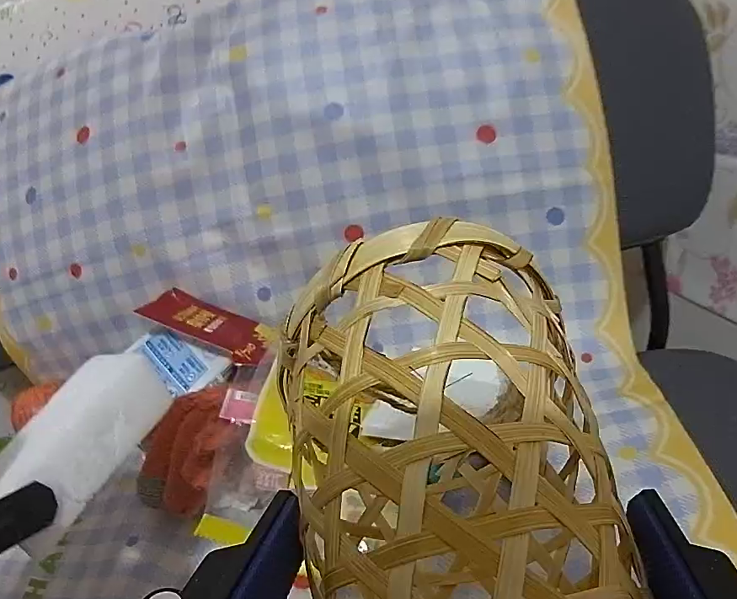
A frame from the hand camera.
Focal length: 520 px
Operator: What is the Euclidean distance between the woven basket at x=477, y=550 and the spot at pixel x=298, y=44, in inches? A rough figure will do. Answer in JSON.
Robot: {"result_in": 16}
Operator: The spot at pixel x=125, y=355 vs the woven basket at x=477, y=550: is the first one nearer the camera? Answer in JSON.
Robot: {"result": false}
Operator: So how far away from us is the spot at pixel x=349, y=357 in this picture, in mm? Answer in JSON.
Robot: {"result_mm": 107}
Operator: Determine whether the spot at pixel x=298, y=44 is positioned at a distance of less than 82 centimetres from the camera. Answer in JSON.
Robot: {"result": true}
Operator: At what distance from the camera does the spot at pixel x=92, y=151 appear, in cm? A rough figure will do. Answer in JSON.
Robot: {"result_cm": 39}
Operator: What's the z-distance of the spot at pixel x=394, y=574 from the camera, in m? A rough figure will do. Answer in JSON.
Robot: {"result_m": 0.08}
